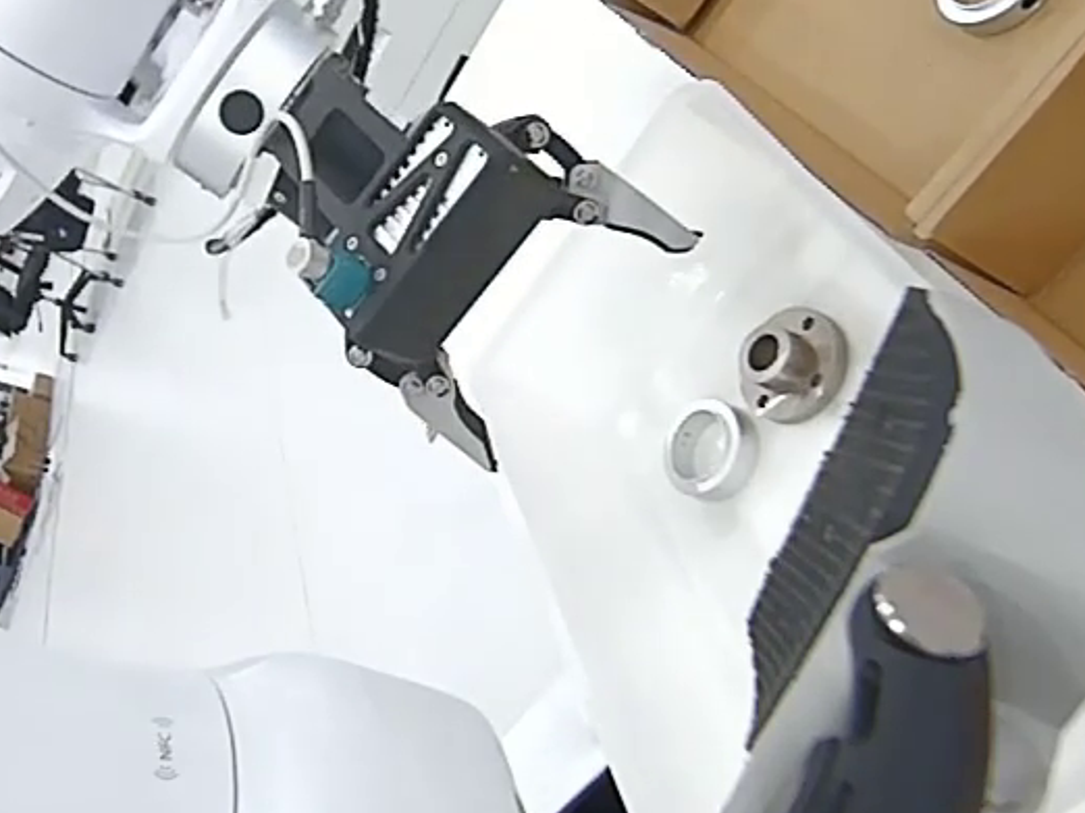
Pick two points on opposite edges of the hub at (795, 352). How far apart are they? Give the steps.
Actual span ≈ 5.4 cm
Endpoints: (795, 308), (795, 423)
Span in the image = 423 - 308 = 115 px
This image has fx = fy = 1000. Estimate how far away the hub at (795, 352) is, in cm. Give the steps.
Distance = focal length · actual span / span in the image = 1000 · 5.4 / 115 = 47.0 cm
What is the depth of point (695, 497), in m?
0.506
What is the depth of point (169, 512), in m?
3.643
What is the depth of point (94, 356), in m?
5.299
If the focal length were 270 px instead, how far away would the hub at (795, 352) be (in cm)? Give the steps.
Distance = focal length · actual span / span in the image = 270 · 5.4 / 115 = 12.7 cm
